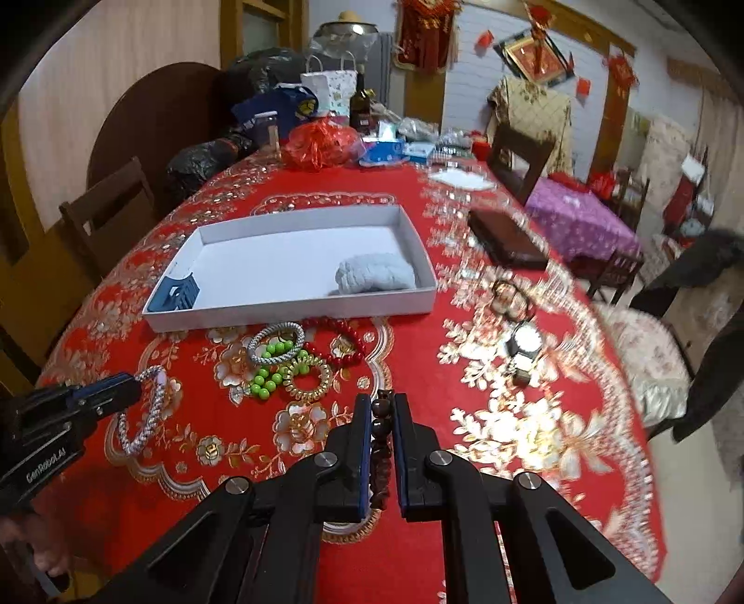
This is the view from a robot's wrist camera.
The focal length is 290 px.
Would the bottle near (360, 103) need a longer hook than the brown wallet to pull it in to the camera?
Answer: yes
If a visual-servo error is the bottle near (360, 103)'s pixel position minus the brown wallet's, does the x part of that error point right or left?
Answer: left
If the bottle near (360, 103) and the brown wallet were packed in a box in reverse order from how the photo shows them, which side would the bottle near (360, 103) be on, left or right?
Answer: right
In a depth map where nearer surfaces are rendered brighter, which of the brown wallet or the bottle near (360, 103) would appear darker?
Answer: the bottle
